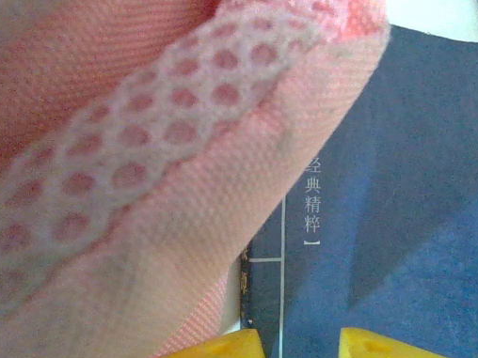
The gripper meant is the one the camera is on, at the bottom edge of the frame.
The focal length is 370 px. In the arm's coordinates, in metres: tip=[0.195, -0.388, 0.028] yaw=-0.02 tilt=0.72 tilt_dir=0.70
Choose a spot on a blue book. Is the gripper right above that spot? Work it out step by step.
Blue book: at (410, 220)
Spot straight below the gripper: (290, 345)
Error right in the image ~ 0.036 m
Error up in the image ~ 0.032 m
Image right, in the arm's axes = (cos(yaw), sin(yaw)) = (cos(-0.02), sin(-0.02)) = (1.000, -0.020)
Image up, in the arm's axes = (-sin(yaw), cos(yaw)) = (0.020, 1.000)
Move = error right * image right + error up * image up = 0.036 * (1.000, -0.020) + 0.032 * (0.020, 1.000) = (0.037, 0.031) m
Goal = tip + move = (0.195, -0.388) + (0.037, 0.031) = (0.232, -0.357) m
Length of the move = sqrt(0.037**2 + 0.031**2) = 0.048 m
Lined up (within 0.02 m)? 0.048 >= 0.02, so no
